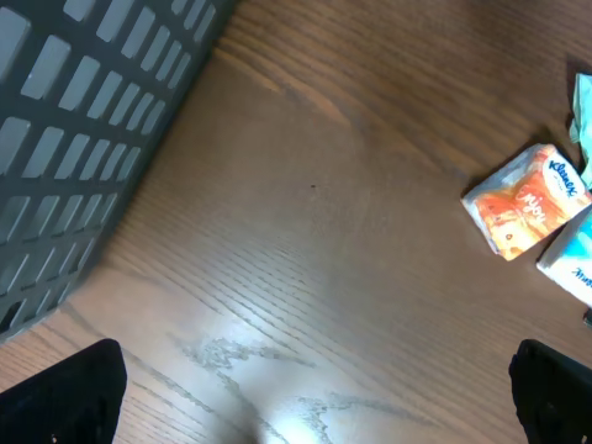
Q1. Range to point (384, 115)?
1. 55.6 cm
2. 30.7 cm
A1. 2

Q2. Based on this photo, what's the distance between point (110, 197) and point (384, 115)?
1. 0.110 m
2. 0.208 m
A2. 2

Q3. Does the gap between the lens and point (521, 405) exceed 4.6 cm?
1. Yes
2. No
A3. 1

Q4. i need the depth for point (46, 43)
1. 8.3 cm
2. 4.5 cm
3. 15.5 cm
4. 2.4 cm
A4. 3

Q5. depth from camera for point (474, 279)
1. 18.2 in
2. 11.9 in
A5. 2

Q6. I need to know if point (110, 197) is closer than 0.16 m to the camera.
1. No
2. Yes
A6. 1

